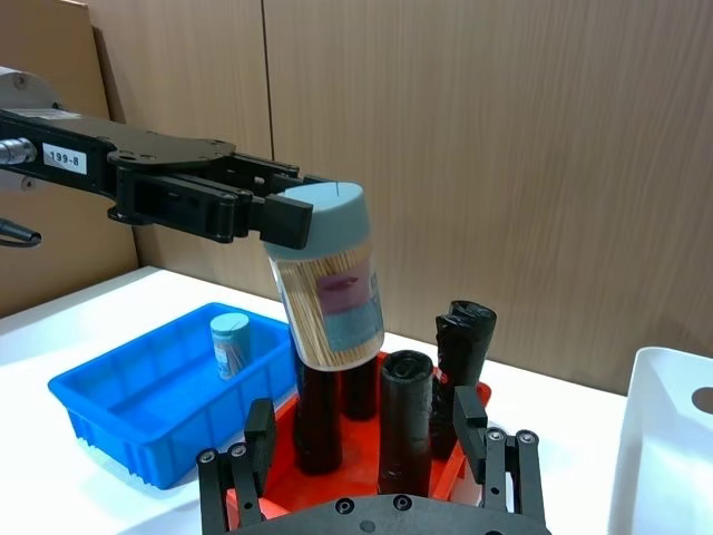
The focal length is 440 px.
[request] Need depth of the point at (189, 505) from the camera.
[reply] 410 millimeters
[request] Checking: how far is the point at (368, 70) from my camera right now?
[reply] 594 millimeters
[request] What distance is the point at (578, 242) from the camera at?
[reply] 525 millimeters
